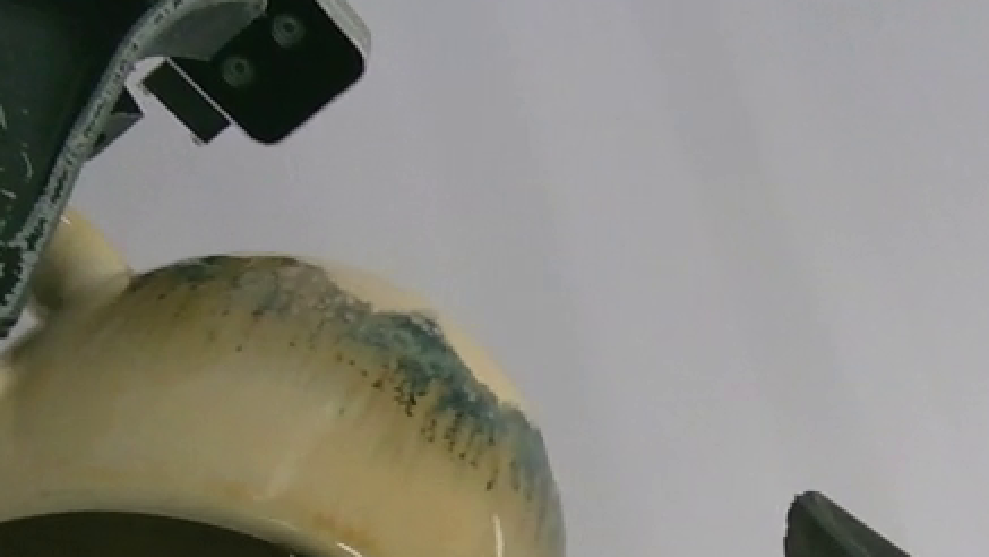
- Estimate how far from the lens the beige cup at pixel x=204, y=422 is.
Options: 7.4 cm | 10.4 cm | 5.3 cm | 3.8 cm
- 10.4 cm
- what's the side-to-side gap from the fingers to the beige cup at pixel x=204, y=422
Options: right 4.7 cm | left 4.7 cm
- left 4.7 cm
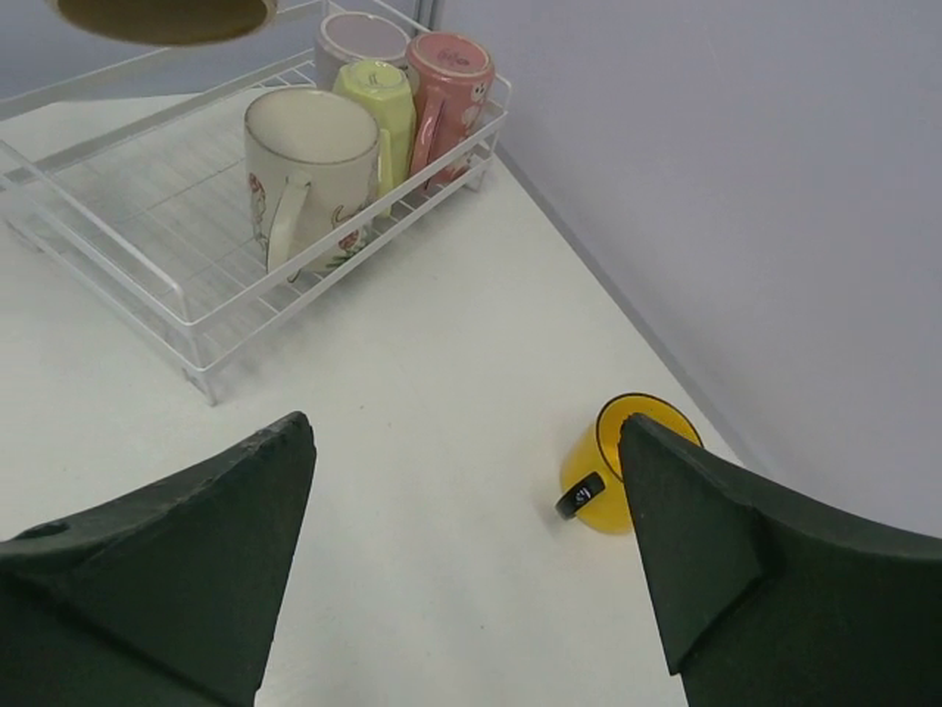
- Estimate how far from the lens the cup at pixel x=312, y=140 is.
Options: 42.4 cm | 61.7 cm | 89.6 cm | 29.2 cm
- 42.4 cm
- what's the side-to-side gap from the fingers to the cup at pixel x=312, y=140
Options: left 11.9 cm | right 11.9 cm
- left 11.9 cm
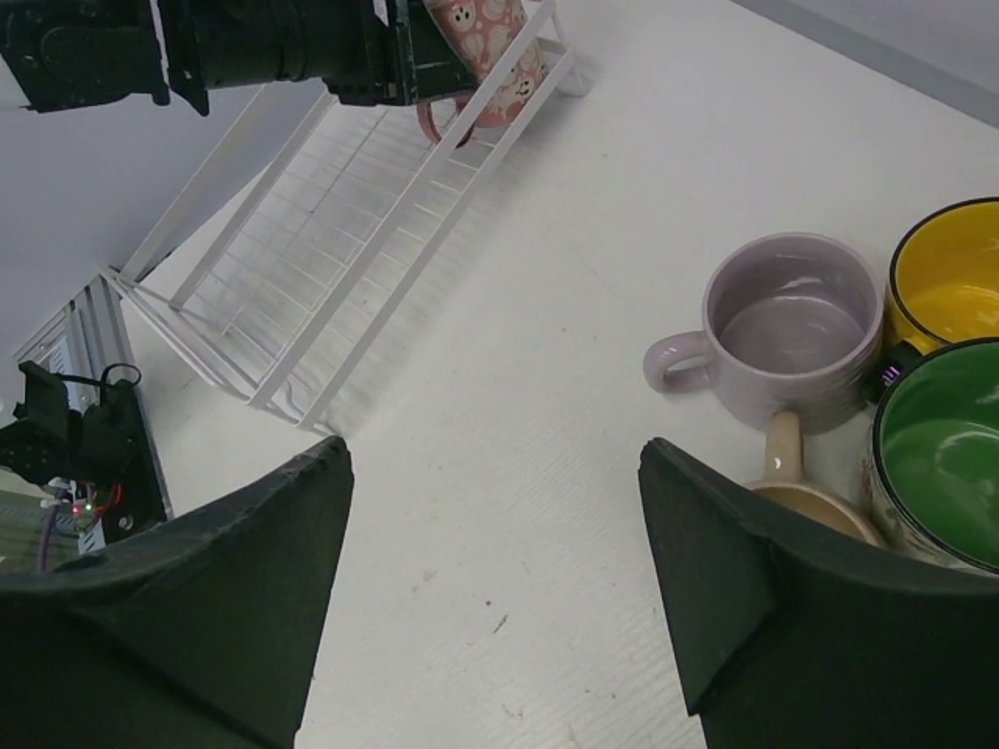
- Estimate how far from the lens the yellow mug at pixel x=942, y=303 is.
Options: 23.5 cm | 36.5 cm | 15.2 cm | 9.8 cm
- 36.5 cm
- what's the side-to-side gap from the fingers to the lilac mug at pixel x=789, y=342
Options: left 19.2 cm | right 19.2 cm
- right 19.2 cm
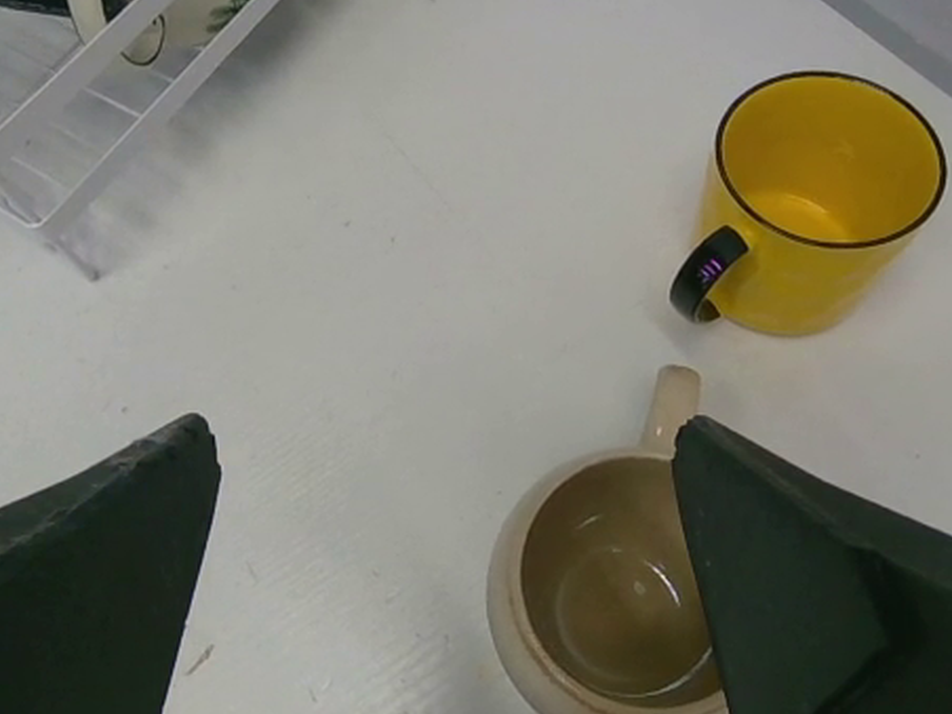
- Estimate how far from the lens the yellow mug at pixel x=826, y=173 is.
Options: 76.0 cm | 152.1 cm | 38.0 cm | 304.4 cm
- 38.0 cm
- what's the side-to-side gap from the fingers to the handle at pixel x=725, y=247
Options: left 10.8 cm | right 10.8 cm
- right 10.8 cm
